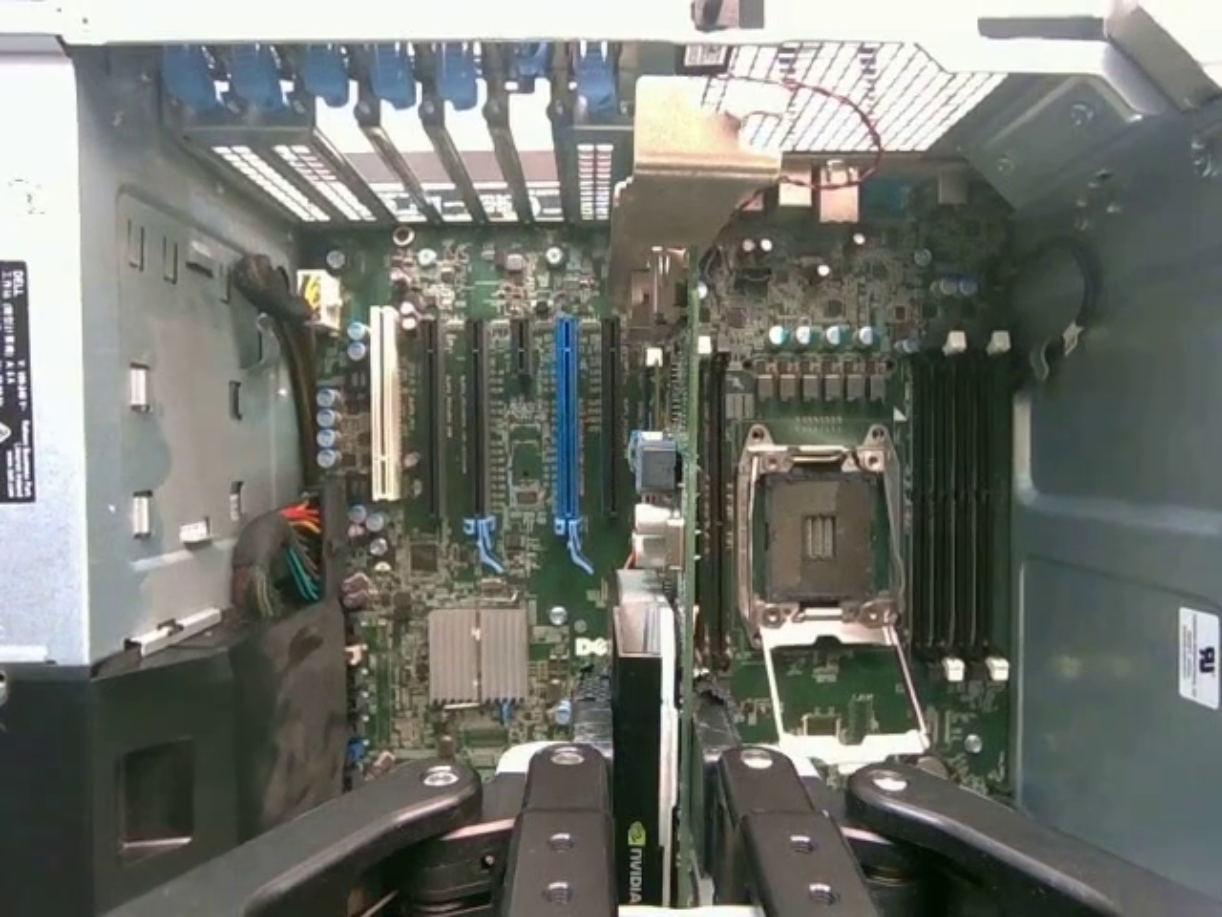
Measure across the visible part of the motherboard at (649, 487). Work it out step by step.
Real size ≈ 30.6 cm
Edges: (346, 487), (1007, 487)
Apparent size = 1007 - 346 = 661 px
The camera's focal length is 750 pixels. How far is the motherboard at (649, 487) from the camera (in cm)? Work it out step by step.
Distance = focal length * real size / apparent size = 750 * 30.6 / 661 = 34.7 cm
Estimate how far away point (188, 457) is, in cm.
25.4
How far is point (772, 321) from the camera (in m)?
0.347
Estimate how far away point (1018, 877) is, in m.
0.082
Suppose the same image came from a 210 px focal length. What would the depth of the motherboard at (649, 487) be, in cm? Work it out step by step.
Distance = focal length * real size / apparent size = 210 * 30.6 / 661 = 9.7 cm
